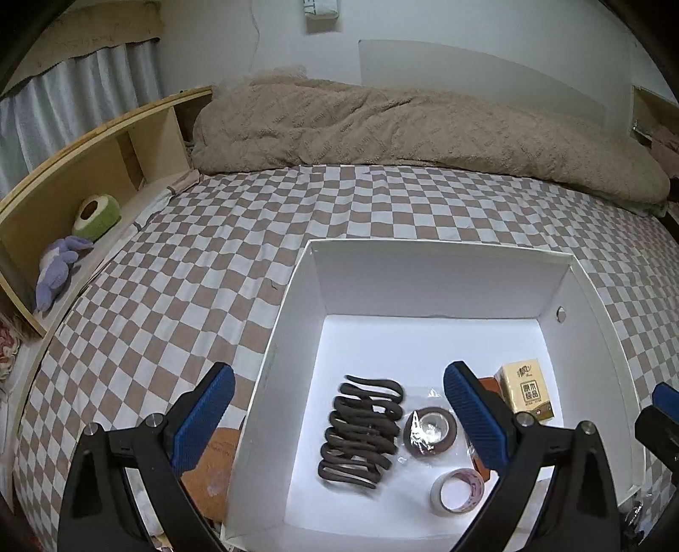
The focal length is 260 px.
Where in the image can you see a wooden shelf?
(85, 170)

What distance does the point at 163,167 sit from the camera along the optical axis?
703 millimetres

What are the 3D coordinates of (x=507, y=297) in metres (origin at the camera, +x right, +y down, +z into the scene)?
(0.202, 0.008, 0.262)

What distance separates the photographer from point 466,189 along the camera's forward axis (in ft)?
1.765

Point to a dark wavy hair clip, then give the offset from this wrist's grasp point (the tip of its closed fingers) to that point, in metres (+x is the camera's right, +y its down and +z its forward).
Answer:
[361,429], offset (0.020, 0.079, 0.062)

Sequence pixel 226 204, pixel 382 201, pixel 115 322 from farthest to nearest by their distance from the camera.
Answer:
pixel 226 204, pixel 382 201, pixel 115 322

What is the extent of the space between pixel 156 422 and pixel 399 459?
0.712ft

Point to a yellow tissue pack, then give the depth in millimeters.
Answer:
(528, 393), 196 millimeters

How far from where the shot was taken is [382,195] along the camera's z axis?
0.523 meters

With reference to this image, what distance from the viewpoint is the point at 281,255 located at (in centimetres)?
41.7

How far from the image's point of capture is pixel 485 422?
0.069 metres

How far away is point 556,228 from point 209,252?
2.368 feet

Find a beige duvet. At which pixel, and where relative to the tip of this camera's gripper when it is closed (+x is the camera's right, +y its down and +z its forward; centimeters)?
(403,123), offset (18.9, -50.6, 48.0)

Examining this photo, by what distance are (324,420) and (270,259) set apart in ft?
0.875

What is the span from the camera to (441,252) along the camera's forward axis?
0.238 m

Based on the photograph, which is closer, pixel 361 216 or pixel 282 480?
pixel 282 480

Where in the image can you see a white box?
(441, 272)

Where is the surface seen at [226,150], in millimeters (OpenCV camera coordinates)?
(-328, -420, 649)

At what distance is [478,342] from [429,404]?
0.334 ft

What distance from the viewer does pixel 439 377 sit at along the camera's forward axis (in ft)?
0.841

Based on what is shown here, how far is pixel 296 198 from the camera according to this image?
550 mm

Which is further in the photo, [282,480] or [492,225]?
[492,225]

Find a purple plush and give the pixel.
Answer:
(57, 270)
